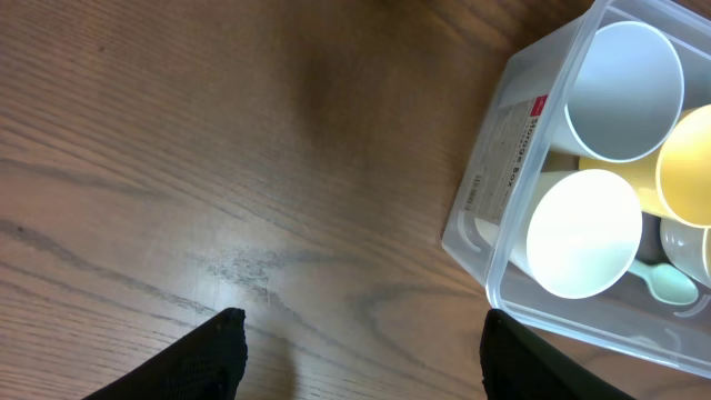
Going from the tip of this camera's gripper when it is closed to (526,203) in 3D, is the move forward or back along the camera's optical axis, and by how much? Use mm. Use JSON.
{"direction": "forward", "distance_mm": 96}

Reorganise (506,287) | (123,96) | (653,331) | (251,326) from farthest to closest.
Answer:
(653,331) → (251,326) → (123,96) → (506,287)

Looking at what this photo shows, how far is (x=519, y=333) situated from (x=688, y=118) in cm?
22.6

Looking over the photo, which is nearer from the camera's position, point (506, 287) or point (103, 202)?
point (506, 287)

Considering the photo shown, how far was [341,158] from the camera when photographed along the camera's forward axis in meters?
0.266

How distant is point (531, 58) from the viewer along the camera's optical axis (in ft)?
0.791

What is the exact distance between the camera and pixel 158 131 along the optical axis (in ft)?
0.793

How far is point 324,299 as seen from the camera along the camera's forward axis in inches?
10.99

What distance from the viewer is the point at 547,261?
21.0 centimetres

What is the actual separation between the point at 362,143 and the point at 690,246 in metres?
0.270

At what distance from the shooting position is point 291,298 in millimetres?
274

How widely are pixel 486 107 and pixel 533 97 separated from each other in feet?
0.234

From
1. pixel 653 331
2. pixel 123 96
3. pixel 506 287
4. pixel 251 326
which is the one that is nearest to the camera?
pixel 506 287

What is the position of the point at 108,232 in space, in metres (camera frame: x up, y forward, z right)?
(-0.021, 0.245, -0.171)

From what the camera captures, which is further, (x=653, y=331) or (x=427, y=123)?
(x=653, y=331)

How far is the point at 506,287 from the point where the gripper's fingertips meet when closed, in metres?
0.148

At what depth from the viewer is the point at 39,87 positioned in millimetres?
226

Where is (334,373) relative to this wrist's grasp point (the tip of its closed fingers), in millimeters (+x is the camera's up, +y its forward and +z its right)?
(-105, 195, -18)

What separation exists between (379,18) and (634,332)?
0.326 m

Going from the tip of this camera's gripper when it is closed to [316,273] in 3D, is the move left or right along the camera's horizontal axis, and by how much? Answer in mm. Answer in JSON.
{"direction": "left", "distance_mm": 31}

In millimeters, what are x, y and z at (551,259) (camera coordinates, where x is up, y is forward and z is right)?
(-34, 211, 114)

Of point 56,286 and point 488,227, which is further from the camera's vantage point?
point 56,286

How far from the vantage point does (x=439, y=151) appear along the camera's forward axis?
0.278m

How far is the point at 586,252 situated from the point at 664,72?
0.114 metres

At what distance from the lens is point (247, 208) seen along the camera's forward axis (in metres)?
0.259

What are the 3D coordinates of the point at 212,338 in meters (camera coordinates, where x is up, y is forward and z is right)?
(-0.029, 0.076, -0.031)

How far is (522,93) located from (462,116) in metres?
0.054
